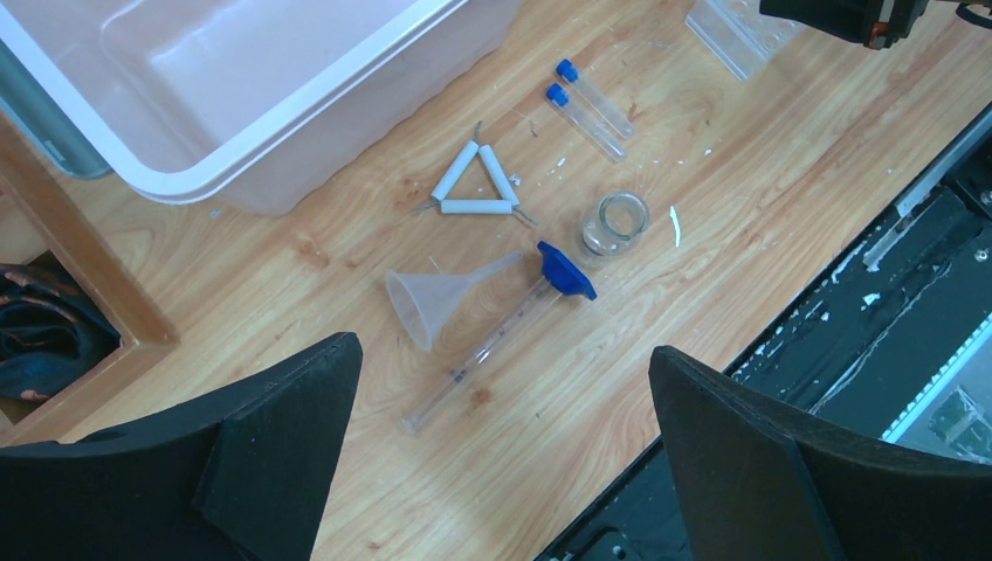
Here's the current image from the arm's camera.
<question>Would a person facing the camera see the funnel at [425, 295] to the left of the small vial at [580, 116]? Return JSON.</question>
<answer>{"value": "no"}</answer>
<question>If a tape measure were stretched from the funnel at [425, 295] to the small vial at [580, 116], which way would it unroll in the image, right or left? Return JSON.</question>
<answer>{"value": "right"}</answer>
